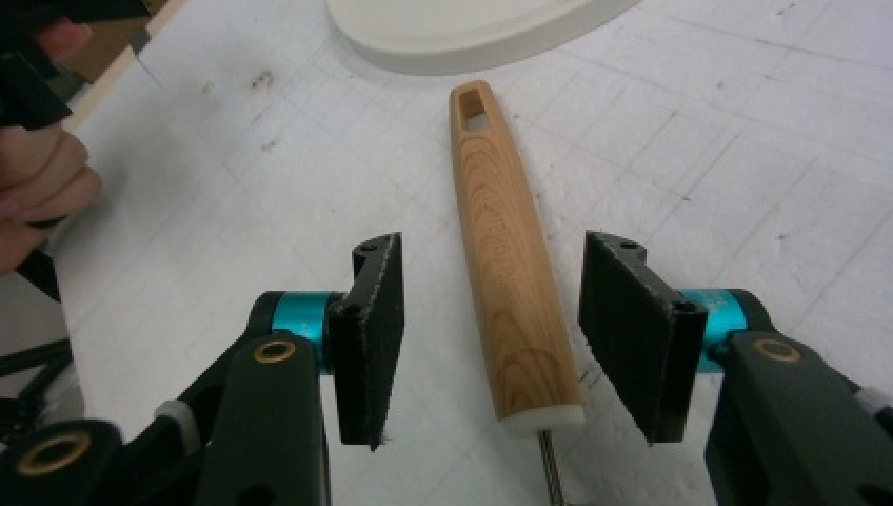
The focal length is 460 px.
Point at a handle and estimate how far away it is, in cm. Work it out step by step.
Location: (506, 243)
Edges: (469, 265), (545, 249)
Apparent size = √((545 - 469)² + (265 - 249)²) = 78 px
True size ≈ 2.3 cm
Depth = focal length · true size / apparent size = 460 · 2.3 / 78 = 13.6 cm
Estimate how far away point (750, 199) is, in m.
0.119
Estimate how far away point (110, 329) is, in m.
0.227
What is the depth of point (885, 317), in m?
0.098
